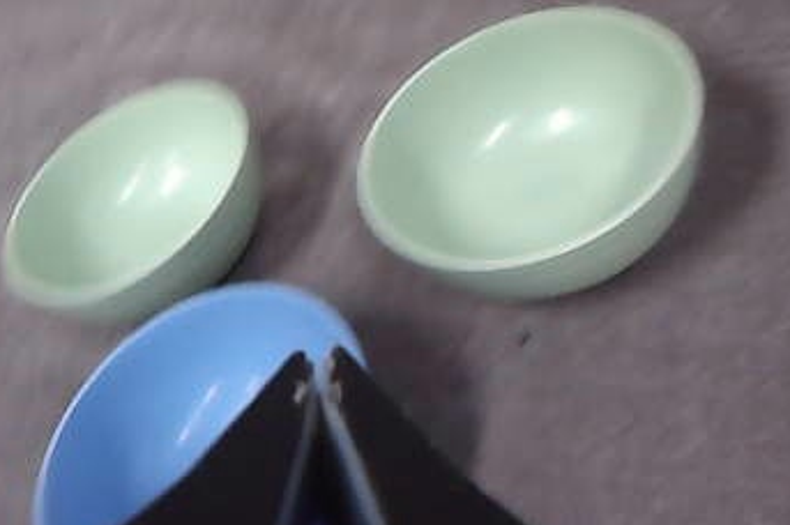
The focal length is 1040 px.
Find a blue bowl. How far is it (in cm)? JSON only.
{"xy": [160, 427], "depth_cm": 42.9}
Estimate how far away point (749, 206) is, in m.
0.397
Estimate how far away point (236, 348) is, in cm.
42.6
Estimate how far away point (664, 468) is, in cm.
34.6
